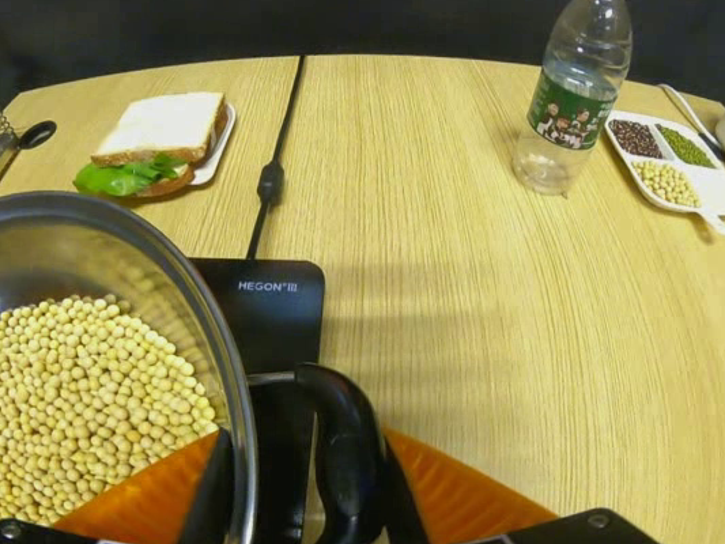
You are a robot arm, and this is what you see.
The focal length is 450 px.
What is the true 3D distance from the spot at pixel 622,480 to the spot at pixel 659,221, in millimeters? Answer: 232 millimeters
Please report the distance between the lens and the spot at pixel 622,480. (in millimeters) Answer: 197 millimeters
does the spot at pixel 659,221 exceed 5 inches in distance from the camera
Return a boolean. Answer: true
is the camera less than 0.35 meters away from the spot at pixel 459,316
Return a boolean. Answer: true
